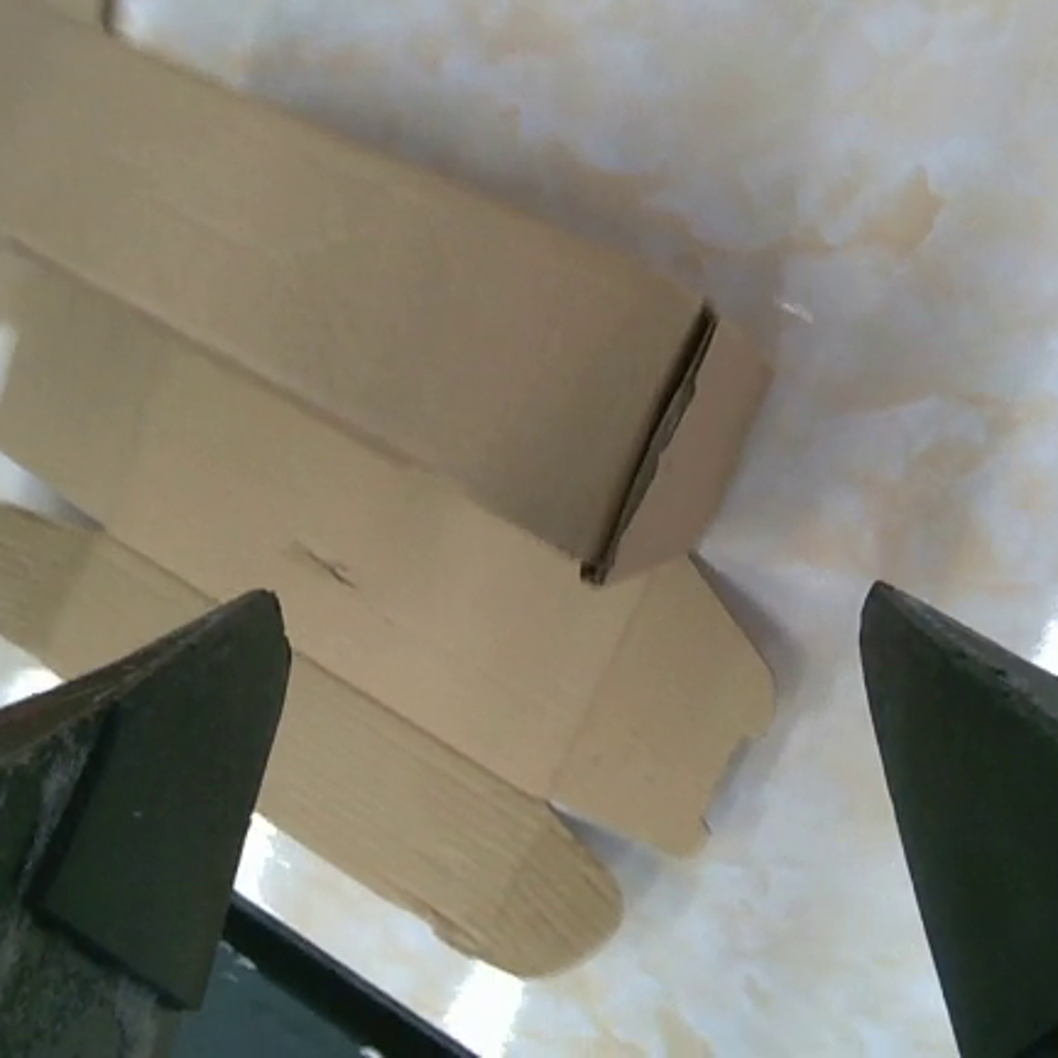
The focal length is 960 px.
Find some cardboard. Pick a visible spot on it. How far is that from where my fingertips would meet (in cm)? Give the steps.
Where the fingertips would meet: pixel (575, 608), depth ~ 14.9 cm
Cardboard: pixel (510, 358), depth ~ 16.8 cm
Ahead = object depth - fingertip depth = 16.8 - 14.9 = 1.9 cm
Right of the fingertips ~ -1.2 cm
Down from the fingertips ~ -4.1 cm
Distance = sqrt(ahead**2 + right**2 + down**2) = sqrt(1.9**2 + (-1.2)**2 + (-4.1)**2) = 4.7 cm
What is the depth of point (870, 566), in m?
0.241
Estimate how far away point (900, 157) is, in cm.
22.6
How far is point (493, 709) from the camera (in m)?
0.283
